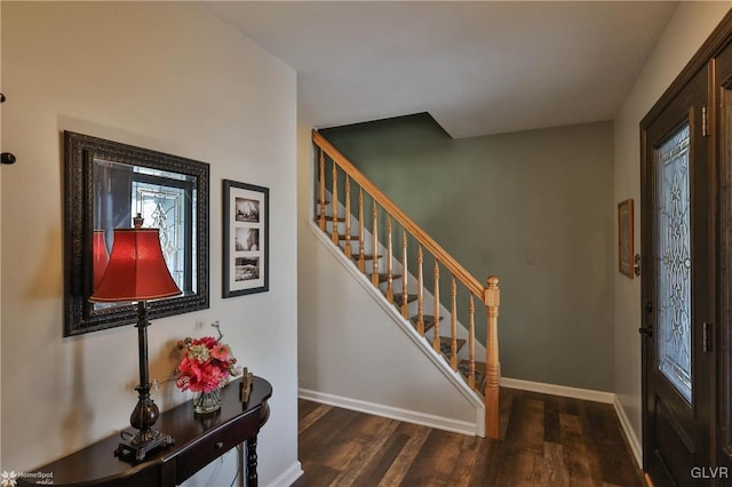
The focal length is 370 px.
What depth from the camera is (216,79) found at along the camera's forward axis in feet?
5.85

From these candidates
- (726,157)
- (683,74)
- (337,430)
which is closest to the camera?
(726,157)

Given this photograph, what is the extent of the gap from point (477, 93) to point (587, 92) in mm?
784

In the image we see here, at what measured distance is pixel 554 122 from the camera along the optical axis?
3.36 metres

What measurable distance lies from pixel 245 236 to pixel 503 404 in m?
2.73

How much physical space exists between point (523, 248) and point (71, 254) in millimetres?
3500

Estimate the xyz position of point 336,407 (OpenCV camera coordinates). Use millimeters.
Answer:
(-253, 1423, 3232)

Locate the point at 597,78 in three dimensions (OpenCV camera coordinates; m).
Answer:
(1.52, -1.08, 2.45)

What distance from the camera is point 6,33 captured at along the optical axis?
108 cm

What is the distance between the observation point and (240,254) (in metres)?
1.91

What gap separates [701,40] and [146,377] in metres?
2.39

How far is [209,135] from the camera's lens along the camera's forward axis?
1.75 meters

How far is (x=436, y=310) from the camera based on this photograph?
2996 millimetres

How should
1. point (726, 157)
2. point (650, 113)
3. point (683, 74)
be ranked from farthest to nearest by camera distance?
point (650, 113)
point (683, 74)
point (726, 157)

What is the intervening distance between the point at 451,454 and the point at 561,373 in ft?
5.34

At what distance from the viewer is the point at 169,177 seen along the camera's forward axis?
1544 mm

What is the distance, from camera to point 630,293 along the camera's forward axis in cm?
267

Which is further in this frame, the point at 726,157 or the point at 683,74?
the point at 683,74

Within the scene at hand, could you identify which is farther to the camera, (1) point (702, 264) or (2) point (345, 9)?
(2) point (345, 9)

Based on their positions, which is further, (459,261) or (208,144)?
(459,261)

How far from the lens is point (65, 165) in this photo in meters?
1.20

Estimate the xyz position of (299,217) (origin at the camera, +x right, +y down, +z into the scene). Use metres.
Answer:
(-0.61, -0.23, 3.39)

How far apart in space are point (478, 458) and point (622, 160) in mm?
2499
